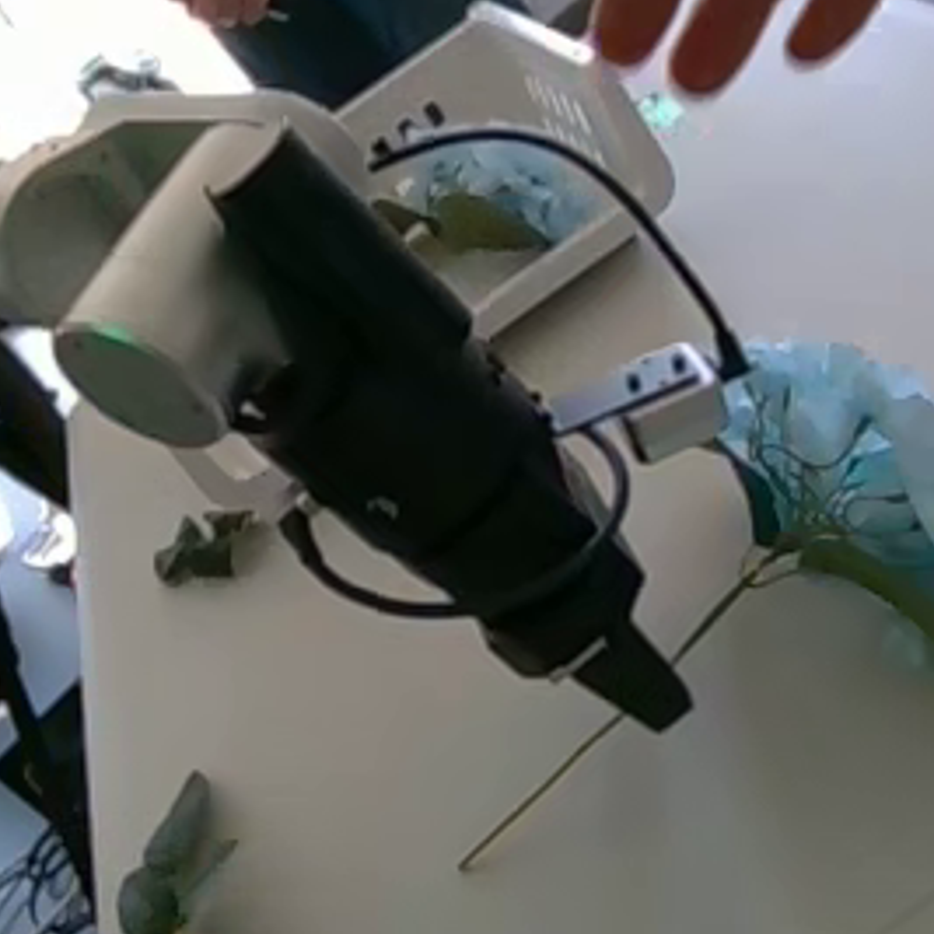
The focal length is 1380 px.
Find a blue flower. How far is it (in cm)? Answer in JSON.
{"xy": [806, 446], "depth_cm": 54.8}
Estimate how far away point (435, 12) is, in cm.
148.3
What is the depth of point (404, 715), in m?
0.688
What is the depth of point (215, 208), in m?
0.442
